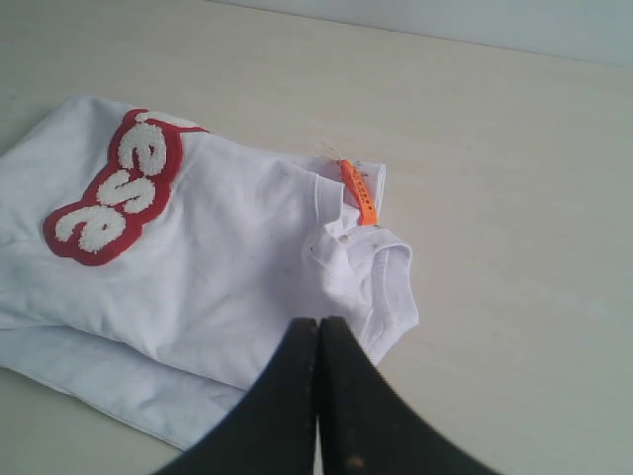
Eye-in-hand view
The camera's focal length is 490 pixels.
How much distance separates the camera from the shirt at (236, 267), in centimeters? 32.3 cm
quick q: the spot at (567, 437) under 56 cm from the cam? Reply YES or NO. YES
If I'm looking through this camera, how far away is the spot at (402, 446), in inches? 2.6 in
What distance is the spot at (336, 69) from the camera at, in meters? 0.507 m
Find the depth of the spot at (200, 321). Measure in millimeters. 300 mm
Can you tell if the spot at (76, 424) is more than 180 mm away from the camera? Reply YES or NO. YES
